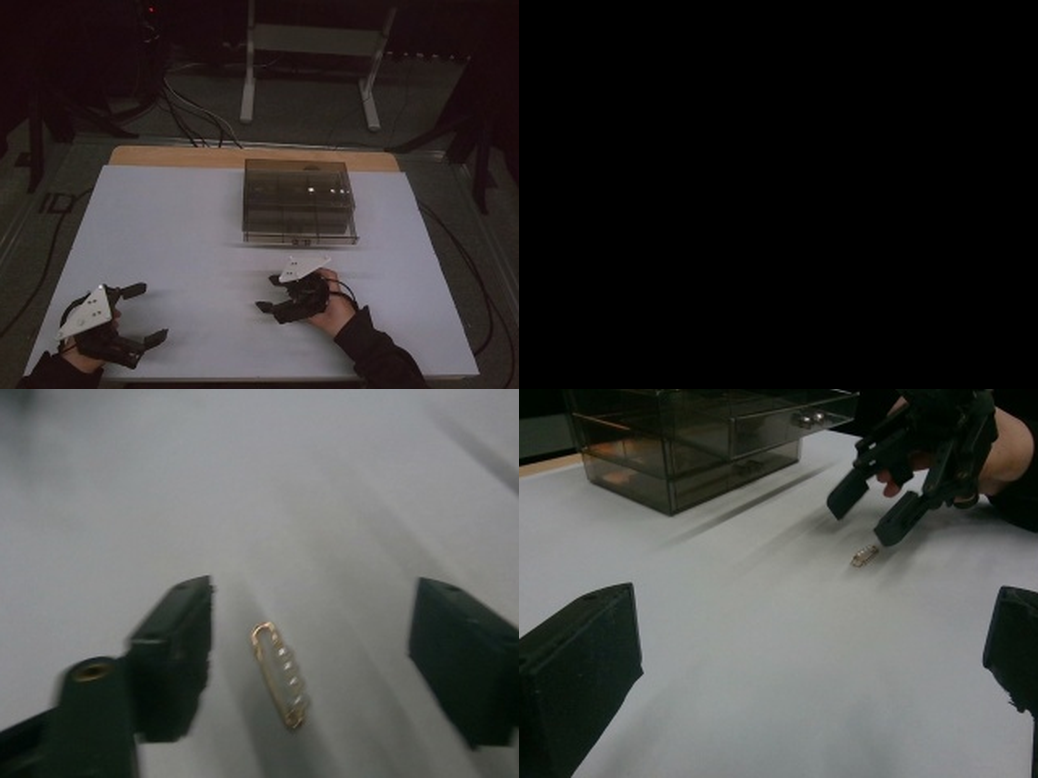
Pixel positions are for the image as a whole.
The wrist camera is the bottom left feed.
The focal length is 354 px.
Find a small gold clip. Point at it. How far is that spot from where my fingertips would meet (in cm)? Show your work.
Where the fingertips would meet: at (304, 603), depth ≈ 11.2 cm
Small gold clip: at (281, 673), depth ≈ 12.5 cm
Forward = object depth - fingertip depth = 12.5 - 11.2 = 1.3 cm
Right of the fingertips ≈ -0.7 cm
Down from the fingertips ≈ 2.5 cm
Distance = sqrt(forward^2 + right^2 + down^2) = sqrt(1.3^2 + (-0.7)^2 + 2.5^2) = 2.9 cm
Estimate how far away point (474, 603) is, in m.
0.08
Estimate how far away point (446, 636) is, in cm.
7.8
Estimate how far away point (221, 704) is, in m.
0.12
